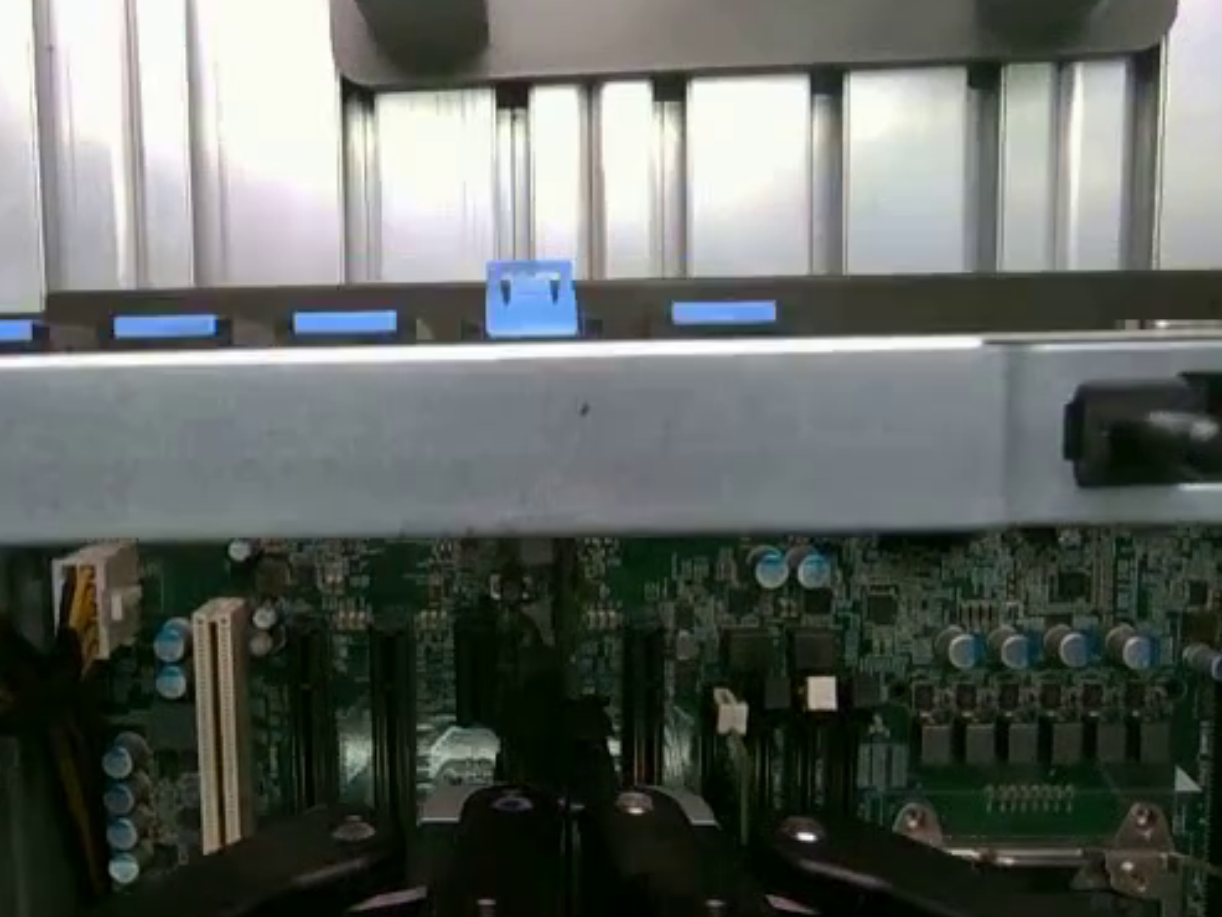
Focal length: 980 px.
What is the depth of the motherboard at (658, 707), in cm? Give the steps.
Physical size ≈ 27.5 cm
Opposite edges: (102, 682), (1211, 733)
Size in the image = √((1211 - 102)² + (733 - 682)²) = 1110 px
Depth = focal length × physical size / size in the image = 980 × 27.5 / 1110 = 24.3 cm
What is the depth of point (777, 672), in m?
0.230
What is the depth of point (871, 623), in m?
0.237
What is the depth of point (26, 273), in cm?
25.3
